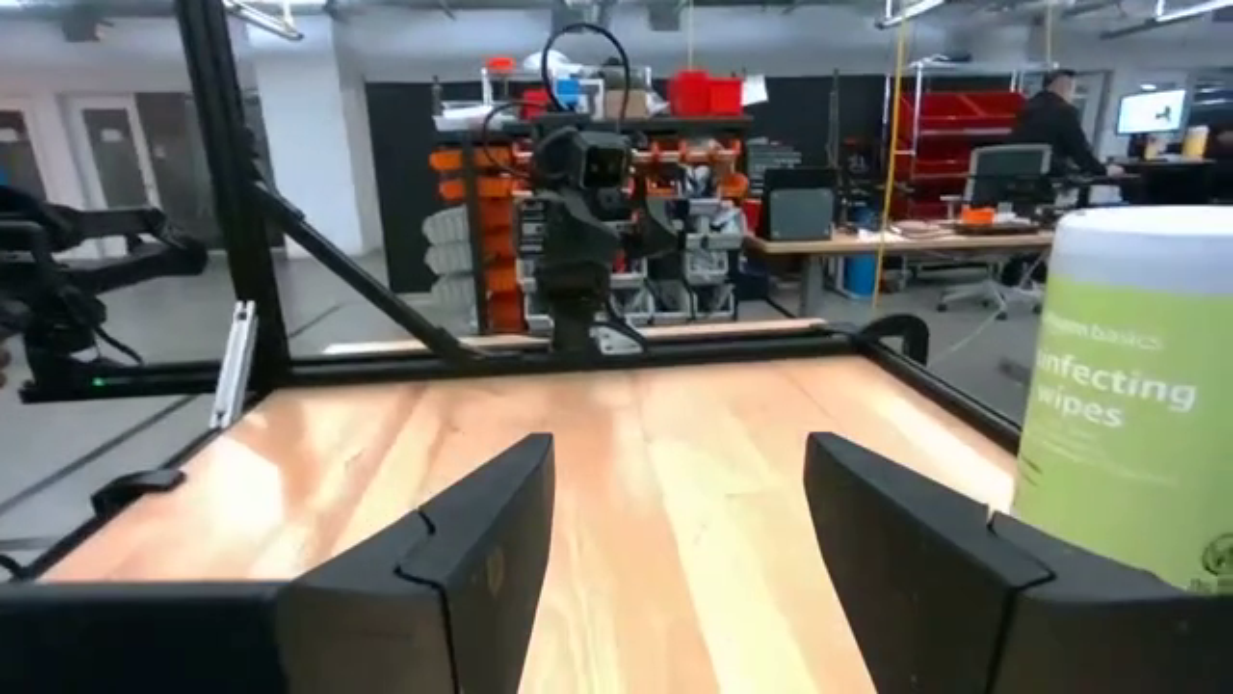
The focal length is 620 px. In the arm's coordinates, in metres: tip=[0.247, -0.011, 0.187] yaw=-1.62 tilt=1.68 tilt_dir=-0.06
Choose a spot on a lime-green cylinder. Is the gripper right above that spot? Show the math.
Lime-green cylinder: pixel (1124, 488)
Spot straight below the gripper: below the image
Gap right in the image ≈ 0.231 m
Gap up in the image ≈ 0.172 m
Image right, in the arm's axes = (cos(yaw), sin(yaw)) = (cos(-1.62), sin(-1.62)) = (-0.049, -0.999)
Image up, in the arm's axes = (-sin(yaw), cos(yaw)) = (0.999, -0.049)
Move = gap right × image right + gap up × image up = 0.231 × (-0.049, -0.999) + 0.172 × (0.999, -0.049) = (0.161, -0.239) m
Goal = tip + move = (0.247, -0.011) + (0.161, -0.239) = (0.408, -0.250) m
Distance to move = √(0.161² + (-0.239)²) = 0.288 m
Lined up (within 0.02 m)? 0.288 ≥ 0.02, so no
